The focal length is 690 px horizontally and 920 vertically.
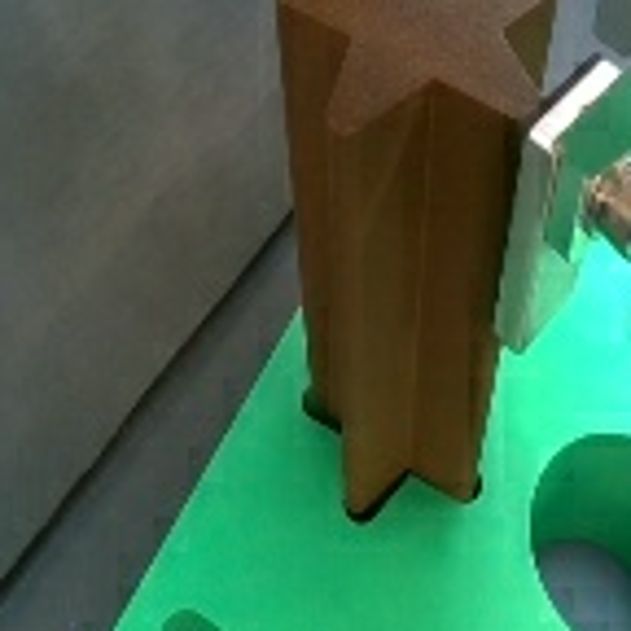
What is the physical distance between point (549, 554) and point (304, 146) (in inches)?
5.56

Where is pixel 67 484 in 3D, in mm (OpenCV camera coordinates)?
(-84, 44, 243)

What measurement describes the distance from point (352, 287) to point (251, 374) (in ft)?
0.501

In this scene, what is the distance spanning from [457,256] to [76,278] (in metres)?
0.162

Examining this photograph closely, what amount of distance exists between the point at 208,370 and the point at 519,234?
0.182 m

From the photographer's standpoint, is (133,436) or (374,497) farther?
(133,436)

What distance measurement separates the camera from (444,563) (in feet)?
0.581

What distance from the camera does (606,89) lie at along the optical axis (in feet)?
0.340

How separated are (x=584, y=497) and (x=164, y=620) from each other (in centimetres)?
12.8

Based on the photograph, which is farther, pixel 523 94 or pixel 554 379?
pixel 554 379

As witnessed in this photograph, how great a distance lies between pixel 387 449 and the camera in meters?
0.165

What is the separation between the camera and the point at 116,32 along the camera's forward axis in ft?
0.857

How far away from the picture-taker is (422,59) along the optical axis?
11.5 centimetres

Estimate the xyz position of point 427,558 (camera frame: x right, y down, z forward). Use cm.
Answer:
(3.0, 4.8, 17.8)

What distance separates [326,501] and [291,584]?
0.020m

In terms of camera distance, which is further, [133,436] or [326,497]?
[133,436]

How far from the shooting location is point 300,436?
0.199 meters

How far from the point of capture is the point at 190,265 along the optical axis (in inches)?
10.87

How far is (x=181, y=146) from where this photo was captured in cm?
27.6

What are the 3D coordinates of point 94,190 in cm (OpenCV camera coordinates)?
(-7.8, -3.3, 25.4)

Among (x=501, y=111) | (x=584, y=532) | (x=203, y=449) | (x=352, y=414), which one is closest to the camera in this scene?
(x=501, y=111)

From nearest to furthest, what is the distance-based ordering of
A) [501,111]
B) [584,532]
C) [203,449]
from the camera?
1. [501,111]
2. [584,532]
3. [203,449]

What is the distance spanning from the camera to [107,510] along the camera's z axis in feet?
0.816
